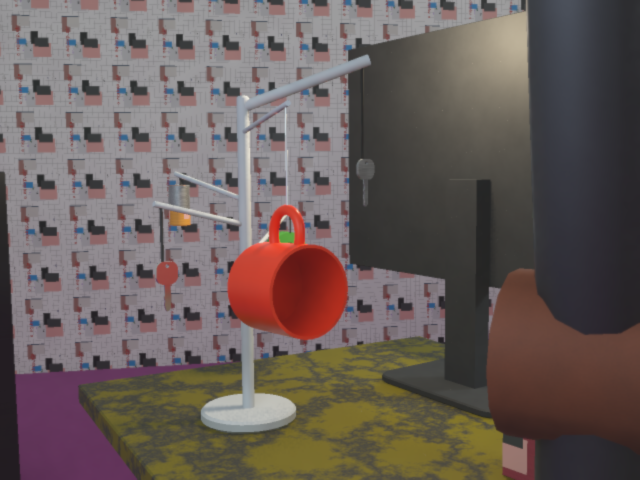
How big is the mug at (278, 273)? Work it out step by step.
Actual span ≈ 11.2 cm
Edges: (247, 248), (338, 320)
Span in the image = √((338 - 247)² + (320 - 248)²) = 116 px
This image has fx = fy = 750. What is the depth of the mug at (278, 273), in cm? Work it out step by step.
Distance from the camera = focal length × actual span / span in the image = 750 × 11.2 / 116 = 72.4 cm
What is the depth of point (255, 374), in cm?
109.1
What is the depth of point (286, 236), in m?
1.03
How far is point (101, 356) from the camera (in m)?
3.94
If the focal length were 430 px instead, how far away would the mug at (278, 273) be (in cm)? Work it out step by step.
Distance from the camera = focal length × actual span / span in the image = 430 × 11.2 / 116 = 41.5 cm
